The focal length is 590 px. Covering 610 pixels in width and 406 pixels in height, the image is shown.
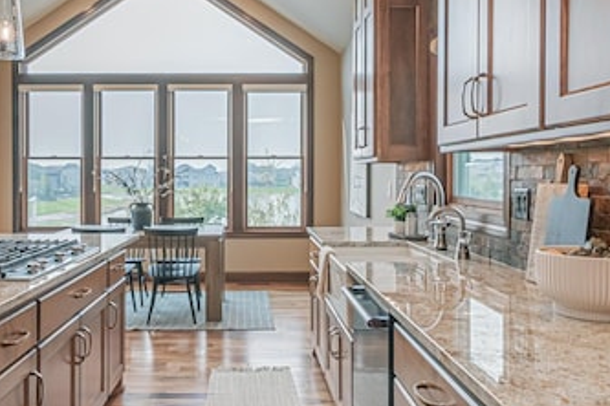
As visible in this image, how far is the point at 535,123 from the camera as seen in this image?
61.2 inches

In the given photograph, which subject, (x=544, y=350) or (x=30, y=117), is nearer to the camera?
(x=544, y=350)

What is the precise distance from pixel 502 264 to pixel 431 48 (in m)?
1.27

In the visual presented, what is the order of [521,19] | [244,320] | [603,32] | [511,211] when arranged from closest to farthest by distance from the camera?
[603,32], [521,19], [511,211], [244,320]

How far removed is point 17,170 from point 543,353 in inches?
261

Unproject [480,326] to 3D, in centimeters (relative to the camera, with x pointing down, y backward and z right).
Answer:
(29, -150, 41)

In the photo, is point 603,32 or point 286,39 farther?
point 286,39

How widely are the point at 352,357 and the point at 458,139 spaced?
1016 millimetres

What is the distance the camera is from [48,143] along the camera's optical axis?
6706 millimetres

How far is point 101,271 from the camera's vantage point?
282cm

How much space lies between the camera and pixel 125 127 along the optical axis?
6.79 m

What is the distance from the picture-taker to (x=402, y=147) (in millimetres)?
3250

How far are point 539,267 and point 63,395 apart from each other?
5.83 ft

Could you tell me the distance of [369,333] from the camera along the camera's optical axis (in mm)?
2064

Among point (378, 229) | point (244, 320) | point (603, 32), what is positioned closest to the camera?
point (603, 32)

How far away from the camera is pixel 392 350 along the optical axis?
5.87 feet

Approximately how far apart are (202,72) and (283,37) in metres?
1.03

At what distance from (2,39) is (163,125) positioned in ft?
13.5

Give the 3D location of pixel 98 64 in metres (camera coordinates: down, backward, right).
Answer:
(-1.65, -6.67, -2.47)

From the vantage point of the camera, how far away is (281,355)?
4194 mm

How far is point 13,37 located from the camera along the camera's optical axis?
2744 mm

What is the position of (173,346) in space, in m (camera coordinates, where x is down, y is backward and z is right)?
(1.07, -4.36, -0.99)

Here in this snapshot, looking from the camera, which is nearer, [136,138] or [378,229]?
[378,229]
